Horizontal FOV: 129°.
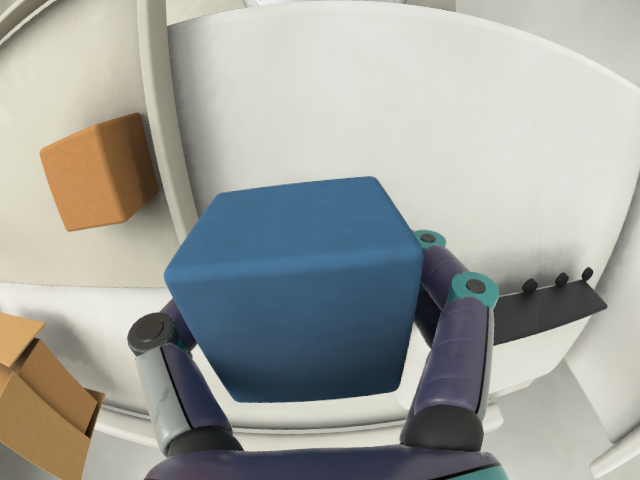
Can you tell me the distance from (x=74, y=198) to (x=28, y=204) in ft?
0.48

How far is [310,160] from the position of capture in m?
0.19

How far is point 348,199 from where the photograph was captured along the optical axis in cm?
8.0

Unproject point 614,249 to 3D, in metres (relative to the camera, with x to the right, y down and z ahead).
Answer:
(0.437, 0.014, 0.259)

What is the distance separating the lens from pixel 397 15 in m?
0.14

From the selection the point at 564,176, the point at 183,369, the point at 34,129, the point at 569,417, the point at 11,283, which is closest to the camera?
the point at 183,369

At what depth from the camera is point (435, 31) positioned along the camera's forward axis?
0.14 meters

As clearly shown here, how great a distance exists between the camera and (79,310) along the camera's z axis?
0.851 feet

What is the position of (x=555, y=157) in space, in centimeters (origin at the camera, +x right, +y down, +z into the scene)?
(20.9, -7.3, 18.4)

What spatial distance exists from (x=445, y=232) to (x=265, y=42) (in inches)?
7.68

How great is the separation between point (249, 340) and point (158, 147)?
130 millimetres

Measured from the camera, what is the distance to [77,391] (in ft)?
0.79

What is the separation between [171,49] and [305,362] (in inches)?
7.75

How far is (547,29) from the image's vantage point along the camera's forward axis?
0.29 meters

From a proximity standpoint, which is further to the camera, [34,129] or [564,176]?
[564,176]

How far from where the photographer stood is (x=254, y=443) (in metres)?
0.36

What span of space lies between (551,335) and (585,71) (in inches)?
10.38

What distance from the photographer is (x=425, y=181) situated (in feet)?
0.65

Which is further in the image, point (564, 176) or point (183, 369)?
point (564, 176)

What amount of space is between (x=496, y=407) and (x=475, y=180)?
0.43 metres

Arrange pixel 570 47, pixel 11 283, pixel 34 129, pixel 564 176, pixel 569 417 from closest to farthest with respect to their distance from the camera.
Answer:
pixel 34 129
pixel 564 176
pixel 11 283
pixel 570 47
pixel 569 417

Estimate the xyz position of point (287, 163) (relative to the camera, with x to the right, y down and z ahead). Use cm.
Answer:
(-2.2, -5.2, 18.7)

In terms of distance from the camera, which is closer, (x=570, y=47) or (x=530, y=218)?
(x=530, y=218)
